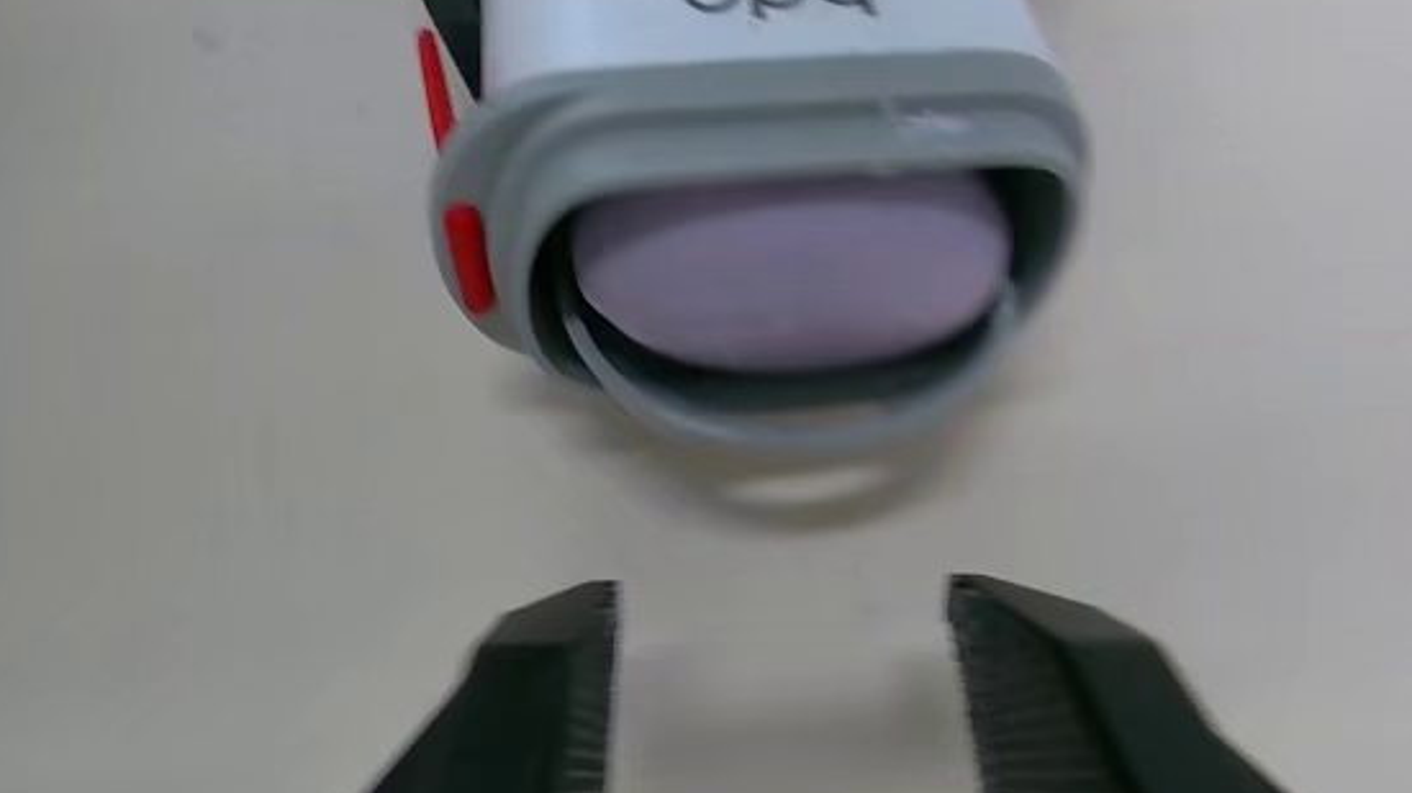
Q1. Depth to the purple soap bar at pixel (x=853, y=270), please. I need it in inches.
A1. 4.6 in

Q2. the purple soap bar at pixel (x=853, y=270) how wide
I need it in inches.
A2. 0.9 in

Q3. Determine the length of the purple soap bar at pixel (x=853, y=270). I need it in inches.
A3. 2.0 in

